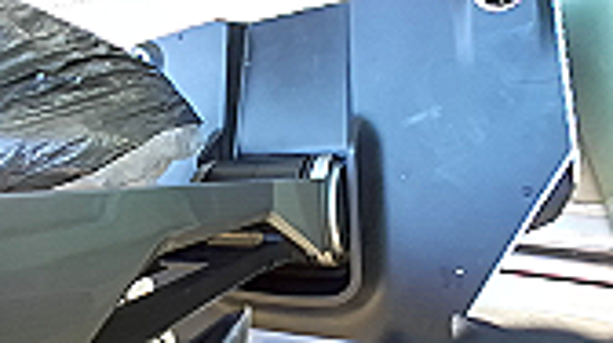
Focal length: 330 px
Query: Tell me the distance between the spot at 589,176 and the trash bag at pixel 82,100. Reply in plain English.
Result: The distance is about 69.1 cm.
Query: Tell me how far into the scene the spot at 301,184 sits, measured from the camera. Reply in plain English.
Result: Around 30.0 cm.
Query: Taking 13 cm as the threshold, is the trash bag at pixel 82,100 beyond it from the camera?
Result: yes
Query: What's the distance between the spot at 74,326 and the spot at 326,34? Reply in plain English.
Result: ~46.7 cm
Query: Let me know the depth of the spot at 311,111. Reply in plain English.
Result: It's 48.1 cm away.
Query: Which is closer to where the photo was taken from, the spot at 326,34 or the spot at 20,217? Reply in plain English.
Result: The spot at 20,217, it seems.
